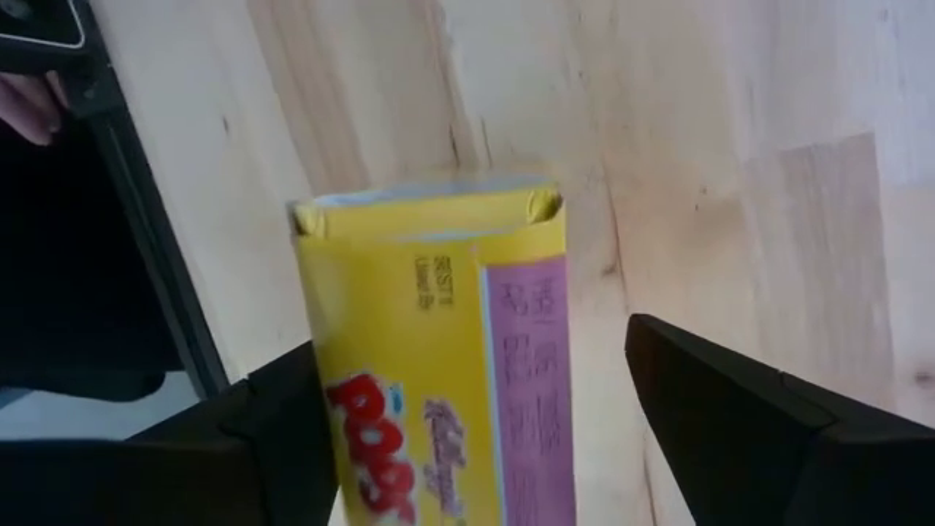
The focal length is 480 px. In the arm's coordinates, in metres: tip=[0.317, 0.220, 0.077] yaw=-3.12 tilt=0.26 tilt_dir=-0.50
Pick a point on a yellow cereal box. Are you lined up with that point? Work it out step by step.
Yellow cereal box: pixel (437, 364)
Spot straight below the gripper: (511, 343)
Gap right in the picture ≈ -0.004 m
Gap up in the picture ≈ 0.016 m, after correcting for the viewing angle (in raw pixels, the point is below the landing spot)
Picture right, in the arm's axes = (cos(yaw), sin(yaw)) = (cos(-3.12), sin(-3.12)) = (-1.000, -0.022)
Picture up, in the arm's axes = (-sin(yaw), cos(yaw)) = (0.022, -1.000)
Move = gap right · picture right + gap up · picture up = -0.004 · (-1.000, -0.022) + 0.016 · (0.022, -1.000) = (0.004, -0.016) m
New position = tip + move = (0.317, 0.220) + (0.004, -0.016) = (0.321, 0.204) m
Distance to move = √(0.004² + (-0.016)²) = 0.016 m
Lined up (within 0.02 m)? 0.016 < 0.02, so yes
